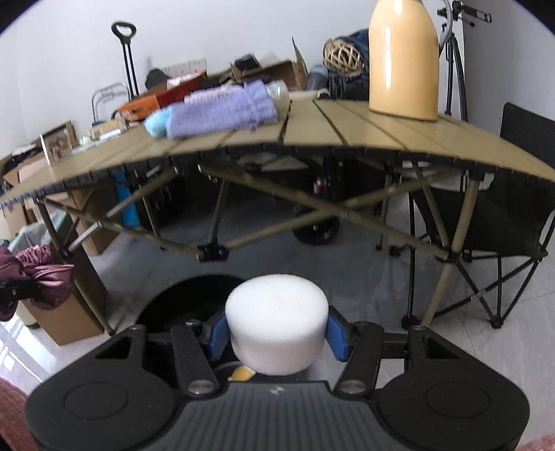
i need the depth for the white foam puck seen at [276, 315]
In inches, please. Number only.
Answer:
4.5
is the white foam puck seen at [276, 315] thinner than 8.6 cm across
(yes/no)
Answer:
yes
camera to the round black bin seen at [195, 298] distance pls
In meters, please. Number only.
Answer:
0.435
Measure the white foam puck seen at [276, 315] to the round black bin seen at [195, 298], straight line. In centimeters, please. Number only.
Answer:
35.6
